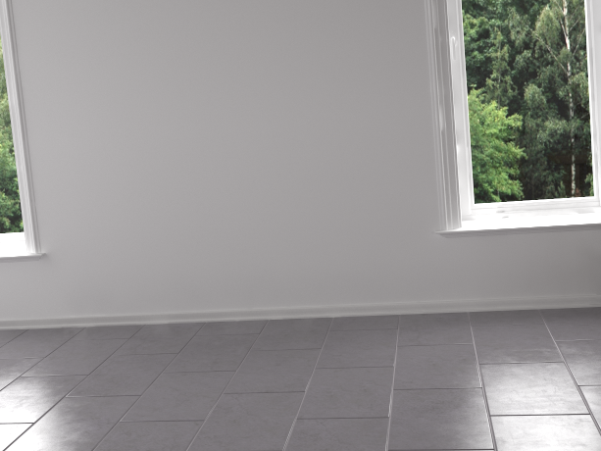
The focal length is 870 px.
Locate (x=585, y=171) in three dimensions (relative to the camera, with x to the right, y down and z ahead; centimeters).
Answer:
(132, -25, 409)

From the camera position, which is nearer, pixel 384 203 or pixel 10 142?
pixel 384 203

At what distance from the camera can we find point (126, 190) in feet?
13.5

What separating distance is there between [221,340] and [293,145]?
940 millimetres

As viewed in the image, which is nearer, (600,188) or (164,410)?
(164,410)

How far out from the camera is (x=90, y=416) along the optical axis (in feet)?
9.90

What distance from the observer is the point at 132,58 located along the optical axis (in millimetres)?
4017

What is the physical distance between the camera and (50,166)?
4157 millimetres

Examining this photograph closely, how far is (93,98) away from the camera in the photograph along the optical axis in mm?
4073

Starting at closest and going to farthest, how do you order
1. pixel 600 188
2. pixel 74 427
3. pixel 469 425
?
pixel 469 425
pixel 74 427
pixel 600 188

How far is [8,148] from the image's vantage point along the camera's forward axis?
4.46m

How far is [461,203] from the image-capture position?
416 centimetres

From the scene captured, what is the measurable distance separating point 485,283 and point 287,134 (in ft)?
3.66

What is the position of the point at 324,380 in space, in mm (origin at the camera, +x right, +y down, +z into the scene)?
(84, 564, 3202)

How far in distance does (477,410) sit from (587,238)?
1367 mm

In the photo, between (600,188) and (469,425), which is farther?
(600,188)

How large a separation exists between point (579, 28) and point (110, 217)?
235 cm

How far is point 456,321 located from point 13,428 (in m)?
1.90

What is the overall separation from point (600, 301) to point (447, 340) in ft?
2.63

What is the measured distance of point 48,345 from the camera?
3.96 metres

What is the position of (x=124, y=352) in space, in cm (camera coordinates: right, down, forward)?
(-76, 55, 376)

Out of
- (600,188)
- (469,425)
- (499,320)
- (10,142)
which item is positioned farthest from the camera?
(10,142)

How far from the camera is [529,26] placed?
4019 millimetres
